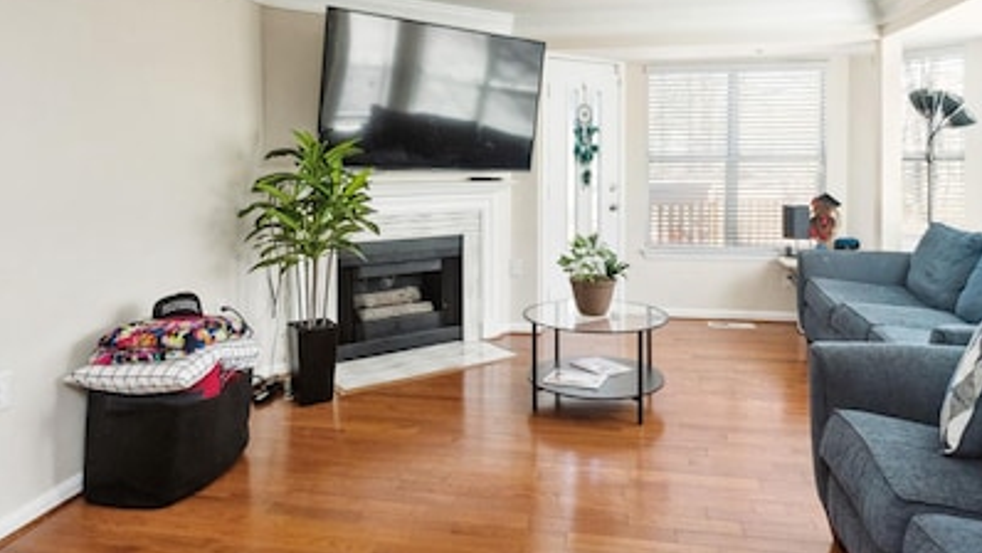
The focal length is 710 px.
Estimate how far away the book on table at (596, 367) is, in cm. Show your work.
Endpoints: (570, 361), (630, 371)
Real span ≈ 33.8 cm
Span in pixels = √((630 - 570)² + (371 - 361)²) = 61 px
Distance from the camera = focal length × real span / span in pixels = 710 × 33.8 / 61 = 393.4 cm
